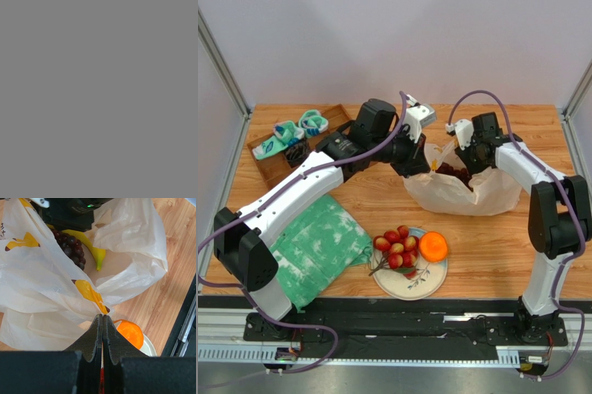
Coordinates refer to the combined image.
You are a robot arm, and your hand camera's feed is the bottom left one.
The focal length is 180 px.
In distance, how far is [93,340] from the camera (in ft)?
0.302

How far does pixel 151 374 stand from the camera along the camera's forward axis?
0.100ft

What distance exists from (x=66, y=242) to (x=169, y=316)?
314 millimetres

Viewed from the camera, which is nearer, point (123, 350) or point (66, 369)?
point (66, 369)

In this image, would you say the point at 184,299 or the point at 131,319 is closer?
the point at 131,319

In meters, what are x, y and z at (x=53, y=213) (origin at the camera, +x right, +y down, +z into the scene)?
(-0.059, -0.110, 0.236)

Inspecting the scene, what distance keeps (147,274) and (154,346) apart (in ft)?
0.924

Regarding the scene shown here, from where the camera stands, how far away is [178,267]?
487 millimetres

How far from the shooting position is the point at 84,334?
0.330 ft

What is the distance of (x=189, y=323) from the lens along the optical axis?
0.461m

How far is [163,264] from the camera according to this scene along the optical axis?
210mm

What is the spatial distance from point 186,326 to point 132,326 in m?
0.193

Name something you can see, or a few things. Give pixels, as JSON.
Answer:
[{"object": "plastic bag", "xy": [29, 280]}]

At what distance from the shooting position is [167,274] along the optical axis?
473 millimetres

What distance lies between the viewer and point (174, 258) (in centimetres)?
48.7

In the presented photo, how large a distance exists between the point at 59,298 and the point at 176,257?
1.405 ft

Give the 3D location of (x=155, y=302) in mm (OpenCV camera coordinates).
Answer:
(147, 18, 451)

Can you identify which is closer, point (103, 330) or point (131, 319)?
point (103, 330)
